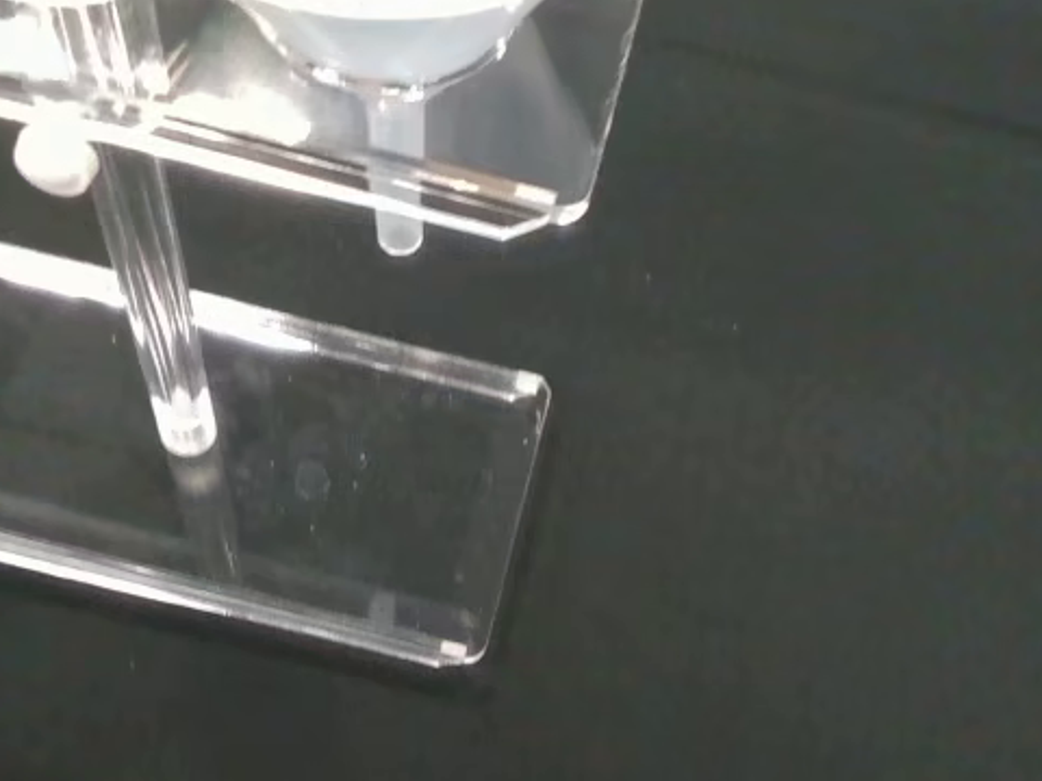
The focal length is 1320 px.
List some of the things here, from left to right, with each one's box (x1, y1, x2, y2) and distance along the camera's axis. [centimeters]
white ball: [13, 121, 100, 197], 24.4 cm
clear glass tube: [93, 148, 217, 458], 28.8 cm

